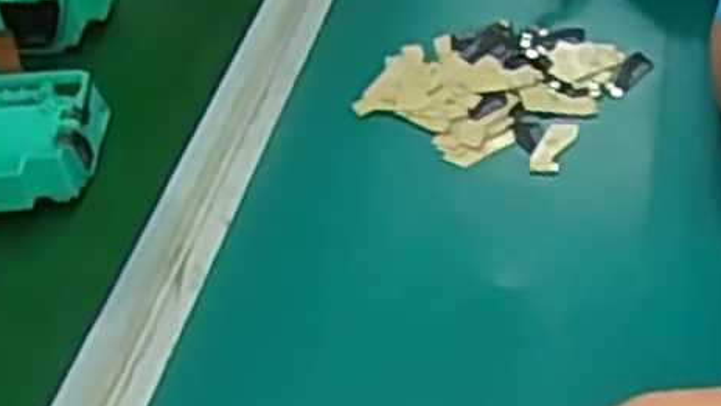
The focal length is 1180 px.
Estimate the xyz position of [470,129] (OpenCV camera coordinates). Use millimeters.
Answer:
(52, -35, 556)

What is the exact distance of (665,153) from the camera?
1.763 ft

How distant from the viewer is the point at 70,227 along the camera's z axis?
1.801 feet

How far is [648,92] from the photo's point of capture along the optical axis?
0.567 metres

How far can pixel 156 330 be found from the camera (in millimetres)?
487

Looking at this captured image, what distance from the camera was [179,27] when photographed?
25.34 inches

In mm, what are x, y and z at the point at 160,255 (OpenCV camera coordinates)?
(-84, 22, 516)

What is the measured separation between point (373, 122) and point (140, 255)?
12.6 centimetres

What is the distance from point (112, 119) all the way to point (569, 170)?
221 millimetres

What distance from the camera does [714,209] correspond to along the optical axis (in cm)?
51.7

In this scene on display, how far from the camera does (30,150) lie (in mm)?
516

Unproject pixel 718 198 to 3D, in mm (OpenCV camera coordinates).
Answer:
(161, -2, 520)

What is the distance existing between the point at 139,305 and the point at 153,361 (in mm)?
30

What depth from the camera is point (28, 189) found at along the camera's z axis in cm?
51.5

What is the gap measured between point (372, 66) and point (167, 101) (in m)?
0.103

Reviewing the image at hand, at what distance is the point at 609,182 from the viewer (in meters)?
0.528
